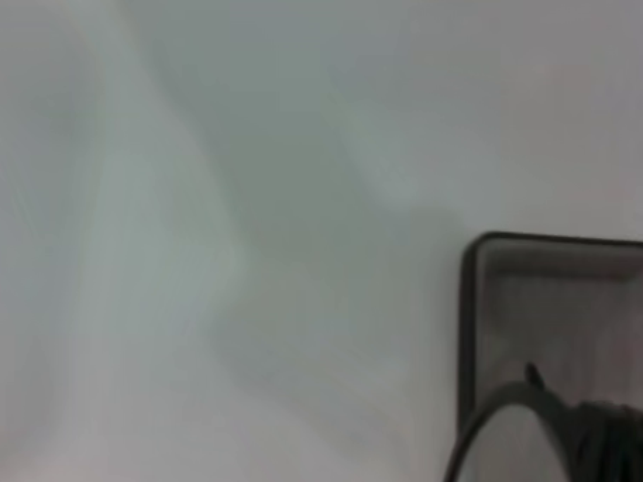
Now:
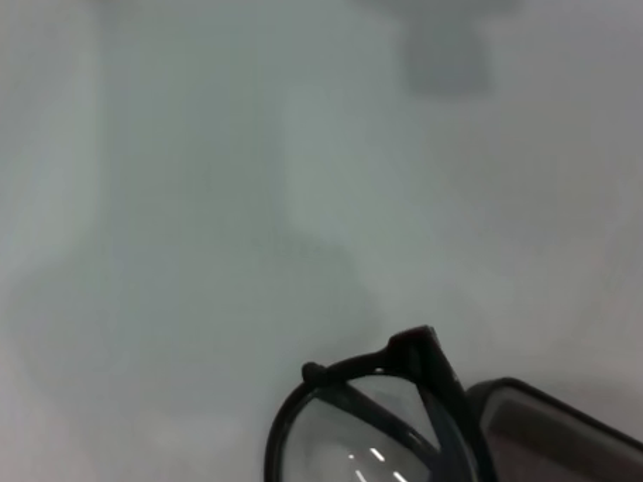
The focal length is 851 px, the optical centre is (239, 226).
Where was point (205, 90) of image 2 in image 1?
[189, 101]
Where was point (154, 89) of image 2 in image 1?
[152, 117]
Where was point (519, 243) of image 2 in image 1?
[472, 112]
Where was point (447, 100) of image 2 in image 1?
[375, 26]
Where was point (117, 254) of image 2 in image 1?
[174, 245]
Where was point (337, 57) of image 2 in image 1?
[277, 31]
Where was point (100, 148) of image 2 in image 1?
[132, 176]
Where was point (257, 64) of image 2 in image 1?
[219, 64]
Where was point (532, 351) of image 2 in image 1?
[512, 190]
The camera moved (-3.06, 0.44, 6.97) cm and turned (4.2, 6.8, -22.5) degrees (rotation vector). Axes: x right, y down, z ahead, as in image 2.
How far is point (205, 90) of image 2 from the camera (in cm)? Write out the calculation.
Same point in image 1: (189, 101)
Lens distortion: small
Without the rotation = (189, 101) rotated by (-4.2, -6.8, 22.5) degrees = (130, 132)
Parallax in x = 130 − 205 = -75 px
Pixels from centre = 130 − 239 = -109 px
Depth = (focal length × move right − pixels from centre × move ahead) ÷ parallax = (851 × (-3.06) − (-109) × 6.97) ÷ (-75) = (-2604.06 − (-759.73)) ÷ (-75) = -1844.33 ÷ (-75) = 24.6 cm
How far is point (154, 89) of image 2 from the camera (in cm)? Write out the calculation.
Same point in image 1: (152, 117)
Lens distortion: small
Without the rotation = (152, 117) rotated by (-4.2, -6.8, 22.5) degrees = (89, 132)
Parallax in x = 89 − 154 = -65 px
Pixels from centre = 89 − 239 = -150 px
Depth = (focal length × move right − pixels from centre × move ahead) ÷ parallax = (851 × (-3.06) − (-150) × 6.97) ÷ (-65) = (-2604.06 − (-1045.5)) ÷ (-65) = -1558.56 ÷ (-65) = 24.0 cm
